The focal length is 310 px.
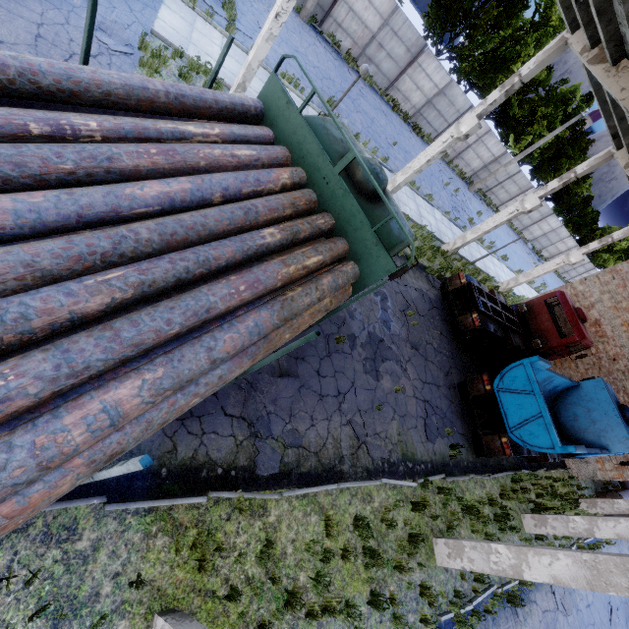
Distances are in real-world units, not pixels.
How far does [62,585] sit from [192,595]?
1.76 metres

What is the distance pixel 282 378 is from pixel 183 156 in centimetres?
509

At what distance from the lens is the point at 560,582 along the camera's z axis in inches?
250

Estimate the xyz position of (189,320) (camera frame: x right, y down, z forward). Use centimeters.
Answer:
(-104, 5, 260)

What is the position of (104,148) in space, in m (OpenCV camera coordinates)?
(-1.78, -1.41, 2.67)

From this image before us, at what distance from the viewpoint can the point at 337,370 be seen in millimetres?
8688

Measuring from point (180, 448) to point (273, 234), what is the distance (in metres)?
4.16

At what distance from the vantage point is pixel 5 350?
191 cm

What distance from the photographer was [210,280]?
3207mm

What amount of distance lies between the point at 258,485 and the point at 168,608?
2.08 metres

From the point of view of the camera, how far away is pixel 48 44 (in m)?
6.89

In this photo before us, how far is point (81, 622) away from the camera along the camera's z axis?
3.97 metres

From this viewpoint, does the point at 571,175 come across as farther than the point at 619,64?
Yes

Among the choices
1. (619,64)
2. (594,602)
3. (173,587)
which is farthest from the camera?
(594,602)

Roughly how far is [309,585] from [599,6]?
13.6m

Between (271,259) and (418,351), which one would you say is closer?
(271,259)

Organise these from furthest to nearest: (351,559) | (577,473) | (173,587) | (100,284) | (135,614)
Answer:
(577,473)
(351,559)
(173,587)
(135,614)
(100,284)

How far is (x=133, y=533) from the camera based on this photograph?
462 cm

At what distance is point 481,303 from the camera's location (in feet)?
44.2

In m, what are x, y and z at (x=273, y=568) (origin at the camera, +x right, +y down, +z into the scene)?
(-0.73, 4.57, 5.65)

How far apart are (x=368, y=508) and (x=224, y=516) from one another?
12.0 ft

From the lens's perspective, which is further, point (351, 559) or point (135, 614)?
point (351, 559)

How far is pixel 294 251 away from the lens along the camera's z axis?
4156 millimetres
